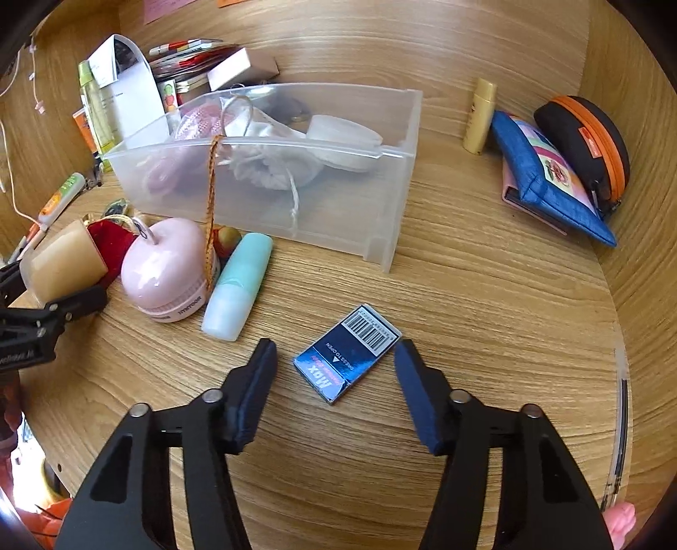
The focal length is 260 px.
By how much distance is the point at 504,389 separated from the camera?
0.358 feet

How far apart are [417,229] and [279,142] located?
11.6 cm

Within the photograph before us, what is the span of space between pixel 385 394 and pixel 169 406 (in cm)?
11.0

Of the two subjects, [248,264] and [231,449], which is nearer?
[231,449]

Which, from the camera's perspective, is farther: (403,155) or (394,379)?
(394,379)

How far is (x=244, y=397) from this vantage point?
0.249 ft

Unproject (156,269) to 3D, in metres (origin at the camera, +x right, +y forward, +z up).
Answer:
(-0.089, 0.109, 0.006)

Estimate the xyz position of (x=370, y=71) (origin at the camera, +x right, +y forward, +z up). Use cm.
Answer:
(4.8, 26.2, 27.8)

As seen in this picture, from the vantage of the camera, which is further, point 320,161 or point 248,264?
point 248,264

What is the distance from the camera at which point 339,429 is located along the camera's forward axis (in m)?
0.10

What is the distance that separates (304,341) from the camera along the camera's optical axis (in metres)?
0.13

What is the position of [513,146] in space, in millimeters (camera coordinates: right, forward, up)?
(171, 181, 128)

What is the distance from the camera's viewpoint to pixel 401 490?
0.276 feet

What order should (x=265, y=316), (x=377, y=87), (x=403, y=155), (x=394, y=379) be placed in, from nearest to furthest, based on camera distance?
(x=403, y=155) → (x=394, y=379) → (x=265, y=316) → (x=377, y=87)

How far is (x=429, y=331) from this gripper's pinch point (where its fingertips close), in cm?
5.1

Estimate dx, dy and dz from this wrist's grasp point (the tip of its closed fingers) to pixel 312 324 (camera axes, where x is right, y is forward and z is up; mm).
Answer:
(-13, 7, 14)

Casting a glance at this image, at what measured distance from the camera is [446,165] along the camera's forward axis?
24.6 cm

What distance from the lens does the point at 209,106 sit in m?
0.16

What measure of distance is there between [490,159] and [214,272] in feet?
1.10

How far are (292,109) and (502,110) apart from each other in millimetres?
276

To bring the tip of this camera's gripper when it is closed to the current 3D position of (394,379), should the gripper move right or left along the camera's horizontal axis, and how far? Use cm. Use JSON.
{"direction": "right", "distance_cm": 2.8}

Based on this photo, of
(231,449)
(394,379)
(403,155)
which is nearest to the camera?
(231,449)

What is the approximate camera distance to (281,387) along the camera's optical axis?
11.5cm

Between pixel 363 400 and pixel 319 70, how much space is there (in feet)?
1.27

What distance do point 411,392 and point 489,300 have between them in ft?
0.30

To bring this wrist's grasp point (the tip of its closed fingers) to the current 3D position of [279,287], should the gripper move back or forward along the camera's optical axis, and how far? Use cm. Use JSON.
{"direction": "forward", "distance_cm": 2.1}

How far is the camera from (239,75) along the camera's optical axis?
23.9 centimetres
